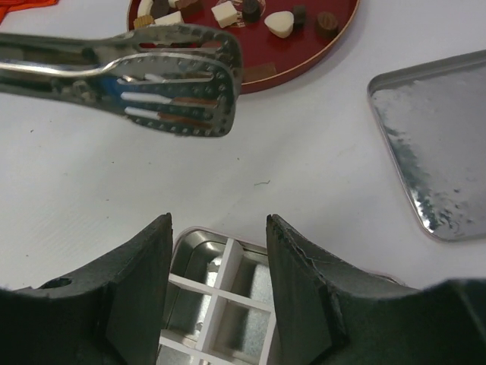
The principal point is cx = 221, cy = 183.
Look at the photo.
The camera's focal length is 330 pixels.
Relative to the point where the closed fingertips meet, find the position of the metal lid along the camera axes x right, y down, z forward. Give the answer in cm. [23.2, -5.4, 16.1]
